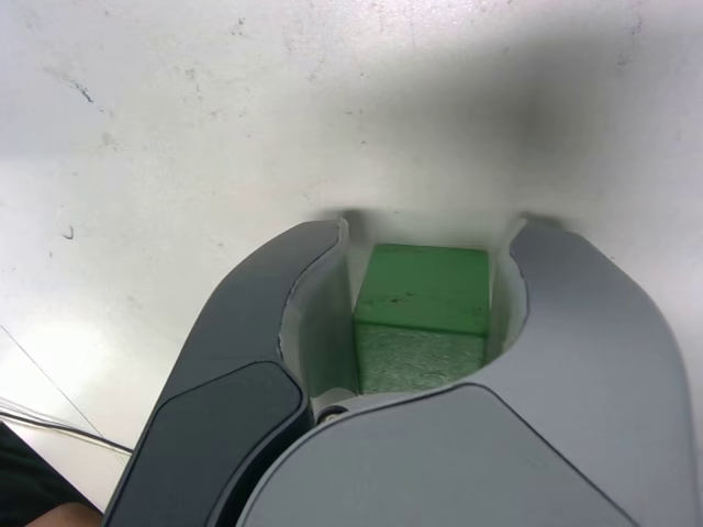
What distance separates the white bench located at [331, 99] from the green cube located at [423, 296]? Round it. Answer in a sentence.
A straight line from the white bench located at [331, 99] to the green cube located at [423, 296] would be 7 centimetres long.
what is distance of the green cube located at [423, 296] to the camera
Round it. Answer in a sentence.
In this image, the depth of the green cube located at [423, 296] is roughly 13 centimetres.
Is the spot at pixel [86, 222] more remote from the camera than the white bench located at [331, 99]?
Yep
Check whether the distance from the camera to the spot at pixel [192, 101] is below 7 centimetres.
Nope
